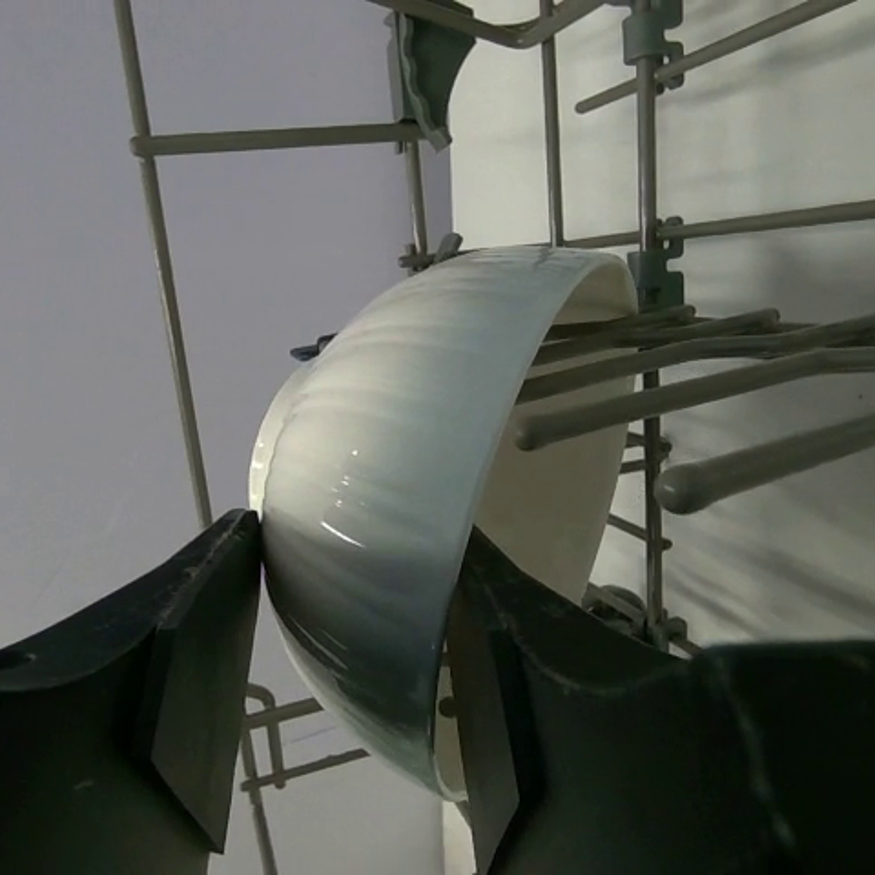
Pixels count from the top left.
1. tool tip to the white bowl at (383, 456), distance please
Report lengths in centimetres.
About 3.5 cm straight-line.
